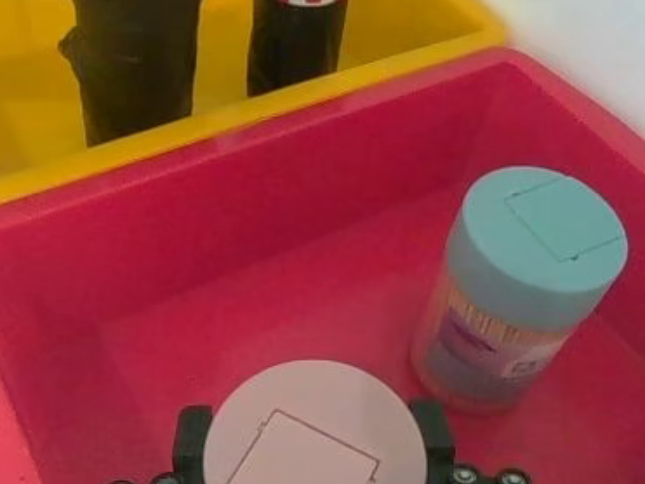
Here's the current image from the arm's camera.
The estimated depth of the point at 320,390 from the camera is 15 centimeters.
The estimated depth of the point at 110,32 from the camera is 24 centimeters.
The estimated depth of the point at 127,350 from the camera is 25 centimeters.
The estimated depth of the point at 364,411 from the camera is 15 centimeters.
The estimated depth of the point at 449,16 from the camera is 31 centimeters.
